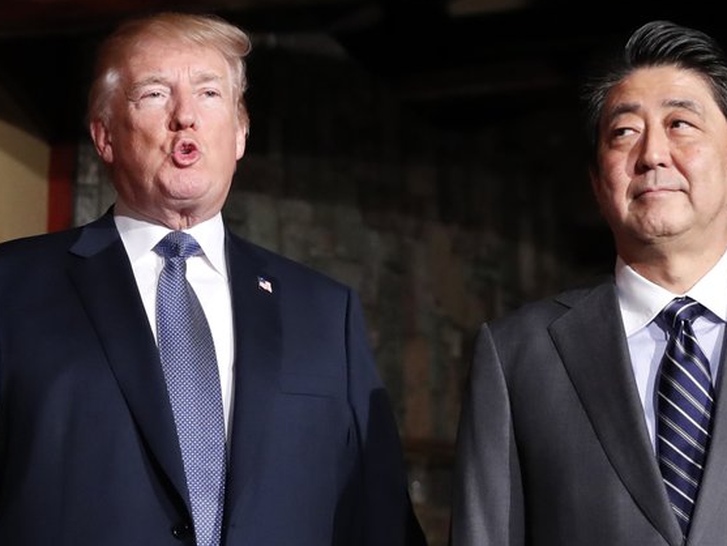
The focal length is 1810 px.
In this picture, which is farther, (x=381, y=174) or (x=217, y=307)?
(x=381, y=174)

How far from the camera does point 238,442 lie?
236 cm

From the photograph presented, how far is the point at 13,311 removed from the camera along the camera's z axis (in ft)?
7.90

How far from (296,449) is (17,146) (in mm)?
3081

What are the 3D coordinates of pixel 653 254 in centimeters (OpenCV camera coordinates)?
(38, -2, 237)

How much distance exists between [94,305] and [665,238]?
759 millimetres

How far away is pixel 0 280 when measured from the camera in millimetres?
2436

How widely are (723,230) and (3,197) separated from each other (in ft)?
10.6

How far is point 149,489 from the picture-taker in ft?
7.59

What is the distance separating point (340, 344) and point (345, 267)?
343 centimetres

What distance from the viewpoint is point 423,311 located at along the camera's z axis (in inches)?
248

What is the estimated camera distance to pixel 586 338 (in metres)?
2.38

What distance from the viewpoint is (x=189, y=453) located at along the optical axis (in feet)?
7.68

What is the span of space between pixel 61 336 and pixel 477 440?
564mm

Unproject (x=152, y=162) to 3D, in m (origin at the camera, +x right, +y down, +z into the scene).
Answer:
(-0.29, -0.15, 2.47)

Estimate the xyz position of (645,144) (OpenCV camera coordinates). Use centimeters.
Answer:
(37, -17, 236)

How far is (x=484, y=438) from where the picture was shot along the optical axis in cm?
235

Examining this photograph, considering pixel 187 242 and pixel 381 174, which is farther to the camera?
pixel 381 174

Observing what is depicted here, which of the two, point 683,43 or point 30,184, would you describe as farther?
point 30,184

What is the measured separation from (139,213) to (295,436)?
385 millimetres

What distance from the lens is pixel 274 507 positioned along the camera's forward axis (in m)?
2.38
